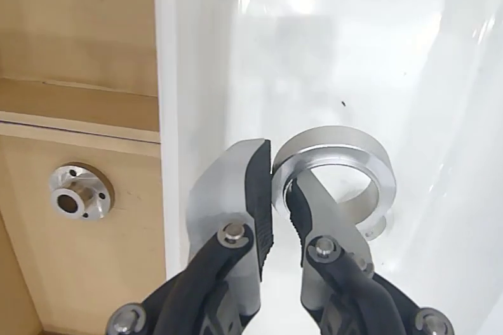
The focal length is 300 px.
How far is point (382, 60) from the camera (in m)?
0.213
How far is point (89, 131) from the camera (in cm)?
17.5
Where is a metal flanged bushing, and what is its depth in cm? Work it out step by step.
Position in the image: (79, 188)
Opposite edges: (80, 164), (80, 219)
Size in the image = 219 - 164 = 55 px
True size ≈ 4.8 cm
Depth = focal length · true size / size in the image = 300 · 4.8 / 55 = 26.2 cm
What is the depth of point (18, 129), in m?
0.177
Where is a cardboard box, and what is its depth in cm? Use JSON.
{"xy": [20, 62], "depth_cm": 22.4}
